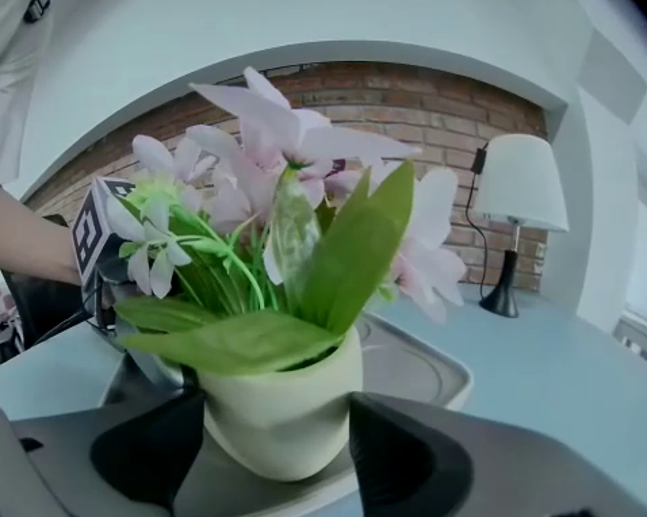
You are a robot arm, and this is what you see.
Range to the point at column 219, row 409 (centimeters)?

About 6.4 cm.

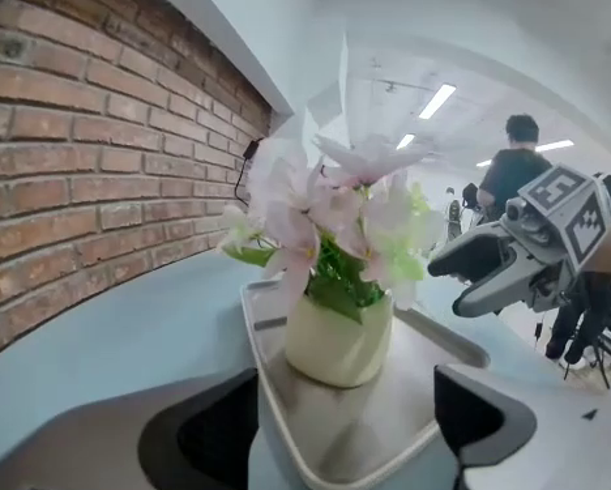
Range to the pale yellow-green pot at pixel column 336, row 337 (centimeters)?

About 13.9 cm.

